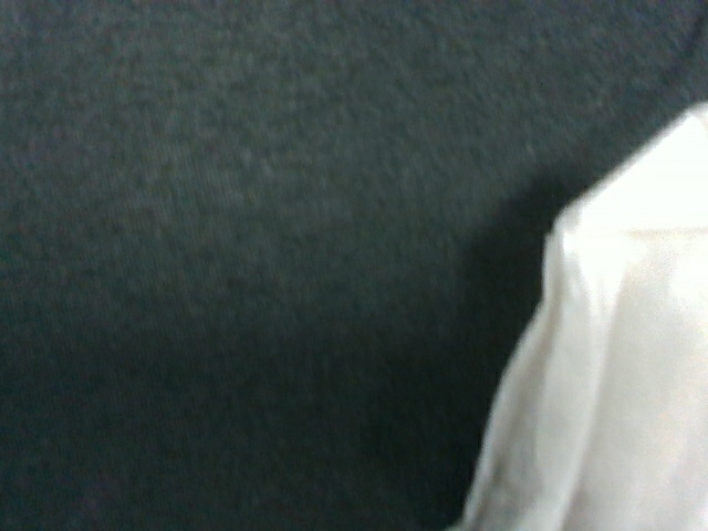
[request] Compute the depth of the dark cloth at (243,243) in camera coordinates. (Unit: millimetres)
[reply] 84
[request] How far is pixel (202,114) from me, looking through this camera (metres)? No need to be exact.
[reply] 0.08
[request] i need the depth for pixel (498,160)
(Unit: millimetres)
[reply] 84
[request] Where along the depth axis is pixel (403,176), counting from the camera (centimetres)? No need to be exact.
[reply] 8
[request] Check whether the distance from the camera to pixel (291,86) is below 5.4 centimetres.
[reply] no
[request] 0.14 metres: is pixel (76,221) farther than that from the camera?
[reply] no
